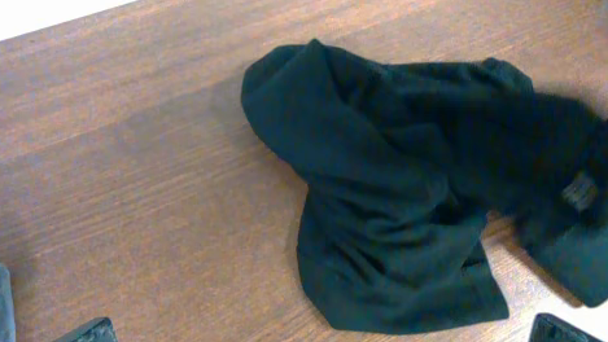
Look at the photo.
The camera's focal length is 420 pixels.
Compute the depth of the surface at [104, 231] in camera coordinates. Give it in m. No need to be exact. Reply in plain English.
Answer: The surface at [104, 231] appears at a camera distance of 0.36 meters.
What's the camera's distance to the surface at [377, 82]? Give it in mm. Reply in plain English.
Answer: The z-distance from the camera to the surface at [377, 82] is 370 millimeters.
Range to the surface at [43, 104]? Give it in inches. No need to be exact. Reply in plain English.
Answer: In this image, the depth of the surface at [43, 104] is roughly 16 inches.
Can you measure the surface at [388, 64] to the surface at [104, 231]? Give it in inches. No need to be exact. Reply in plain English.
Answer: In the real scene, the surface at [388, 64] and the surface at [104, 231] are separated by 13 inches, point to point.
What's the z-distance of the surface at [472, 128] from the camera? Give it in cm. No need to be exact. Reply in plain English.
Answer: Seen from the camera, the surface at [472, 128] lies at a depth of 34 centimeters.
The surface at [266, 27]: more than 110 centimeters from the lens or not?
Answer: no
